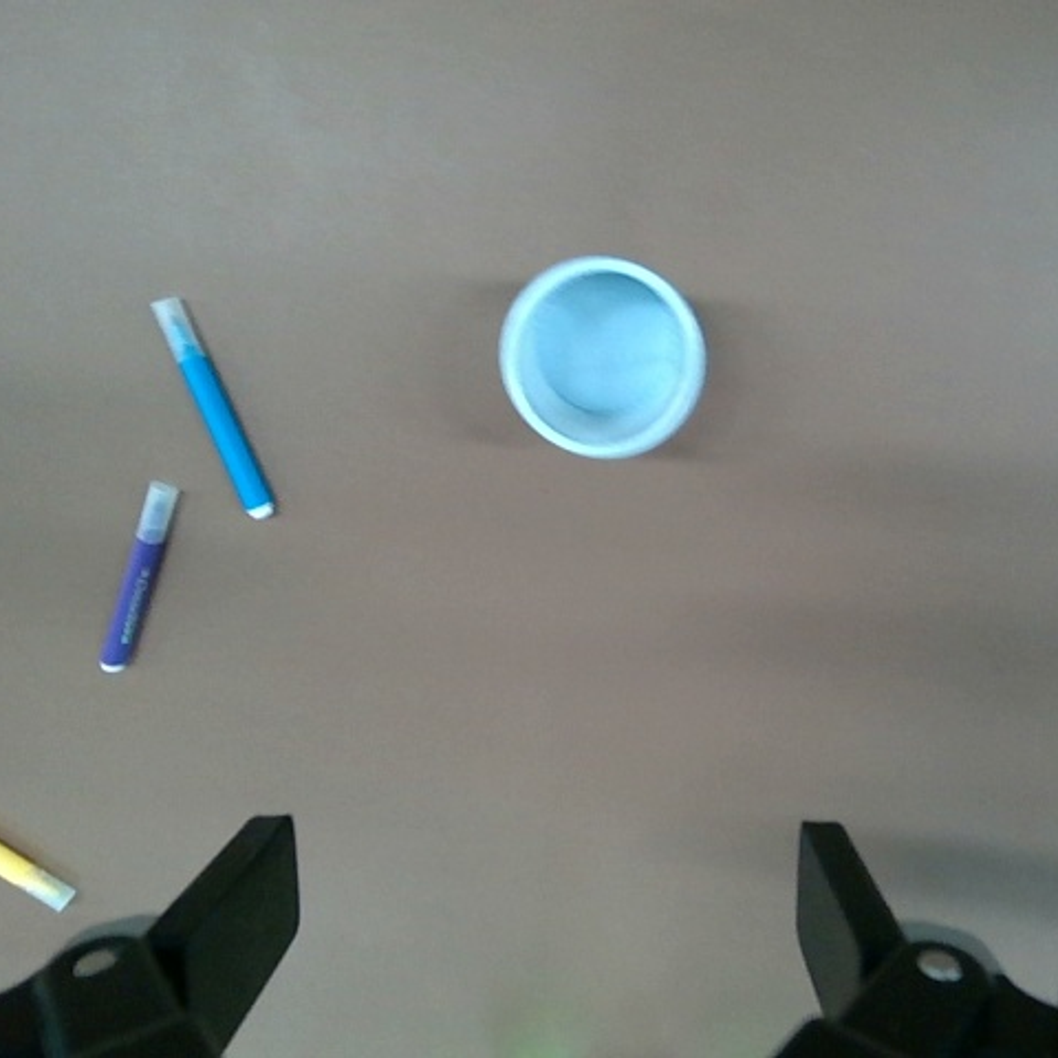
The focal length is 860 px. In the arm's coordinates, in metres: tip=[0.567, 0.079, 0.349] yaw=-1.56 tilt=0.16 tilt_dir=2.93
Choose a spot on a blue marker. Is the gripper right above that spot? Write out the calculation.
Blue marker: pixel (214, 408)
Where the gripper would land: (609, 473)
Gap right in the image ≈ -0.229 m
Gap up in the image ≈ 0.040 m
Image right, in the arm's axes = (cos(yaw), sin(yaw)) = (cos(-1.56), sin(-1.56)) = (0.011, -1.000)
Image up, in the arm's axes = (-sin(yaw), cos(yaw)) = (1.000, 0.011)
Move = gap right × image right + gap up × image up = -0.229 × (0.011, -1.000) + 0.040 × (1.000, 0.011) = (0.037, 0.229) m
New position = tip + move = (0.567, 0.079) + (0.037, 0.229) = (0.604, 0.308) m
Length of the move = √(0.037² + 0.229²) = 0.232 m
Lined up (within 0.02 m)? 0.232 ≥ 0.02, so no
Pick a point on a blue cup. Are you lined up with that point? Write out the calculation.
Blue cup: pixel (602, 358)
Where the gripper would land: (609, 473)
Gap right in the image ≈ -0.003 m
Gap up in the image ≈ 0.067 m
Image right, in the arm's axes = (cos(yaw), sin(yaw)) = (cos(-1.56), sin(-1.56)) = (0.011, -1.000)
Image up, in the arm's axes = (-sin(yaw), cos(yaw)) = (1.000, 0.011)
Move = gap right × image right + gap up × image up = -0.003 × (0.011, -1.000) + 0.067 × (1.000, 0.011) = (0.067, 0.004) m
New position = tip + move = (0.567, 0.079) + (0.067, 0.004) = (0.634, 0.083) m
Length of the move = √(0.067² + 0.004²) = 0.067 m
Lined up (within 0.02 m)? 0.067 ≥ 0.02, so no
